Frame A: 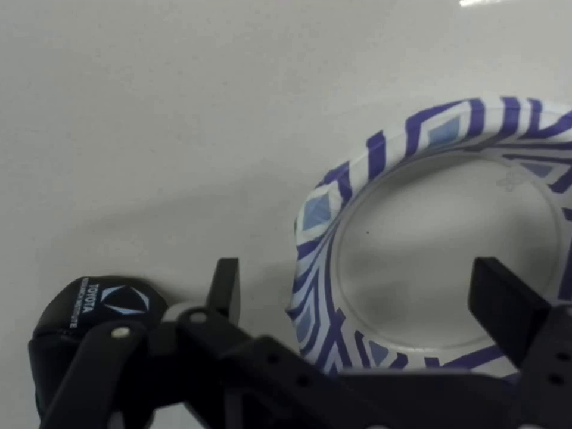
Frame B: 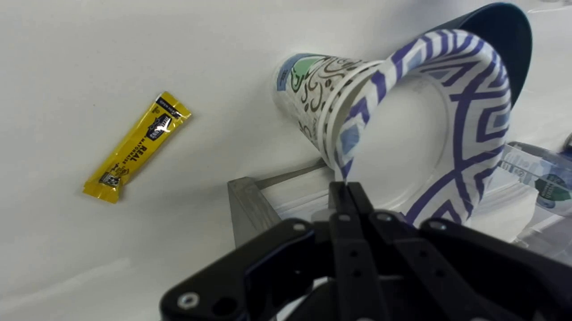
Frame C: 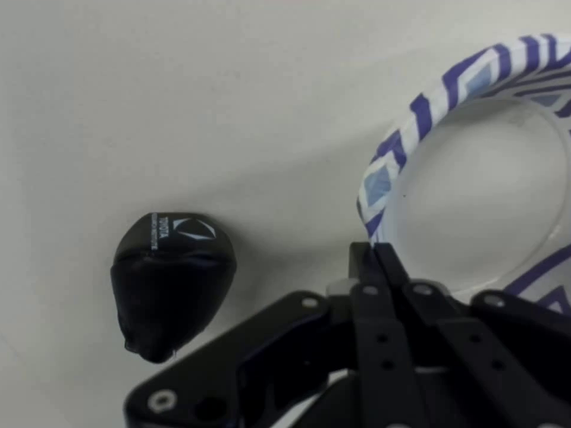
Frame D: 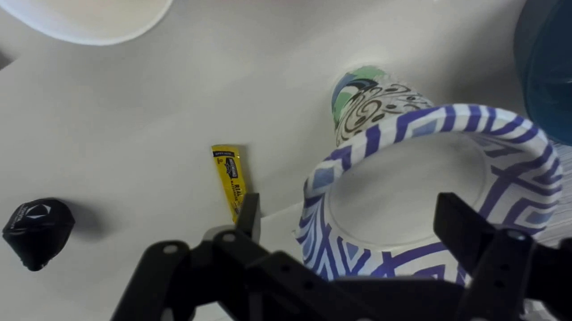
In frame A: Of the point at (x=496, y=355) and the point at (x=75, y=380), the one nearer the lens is the point at (x=75, y=380).
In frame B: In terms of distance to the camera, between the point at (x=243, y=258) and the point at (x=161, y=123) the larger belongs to the point at (x=161, y=123).
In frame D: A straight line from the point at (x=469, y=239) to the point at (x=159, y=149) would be 27.8 cm long.
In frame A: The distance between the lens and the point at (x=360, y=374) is 9.7 cm.
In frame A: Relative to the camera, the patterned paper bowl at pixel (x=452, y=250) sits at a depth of 20.0 cm.
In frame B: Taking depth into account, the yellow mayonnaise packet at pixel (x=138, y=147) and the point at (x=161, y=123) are 2.8 cm apart.
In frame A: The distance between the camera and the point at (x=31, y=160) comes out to 18.2 cm.
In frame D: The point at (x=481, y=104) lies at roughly 31.1 cm from the camera.
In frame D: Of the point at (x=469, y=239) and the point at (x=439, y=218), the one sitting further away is the point at (x=439, y=218).
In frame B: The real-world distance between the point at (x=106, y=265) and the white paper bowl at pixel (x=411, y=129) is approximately 30.5 cm.
